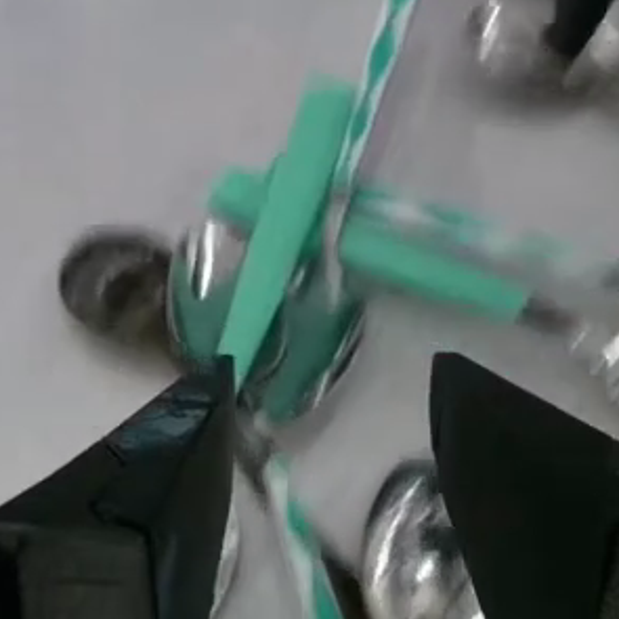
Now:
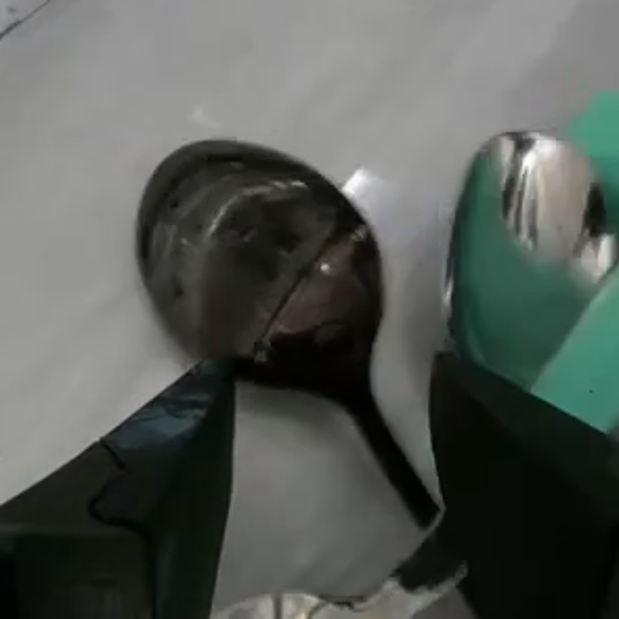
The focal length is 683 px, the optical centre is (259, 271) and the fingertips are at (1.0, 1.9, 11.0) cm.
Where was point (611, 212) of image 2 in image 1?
[238, 230]
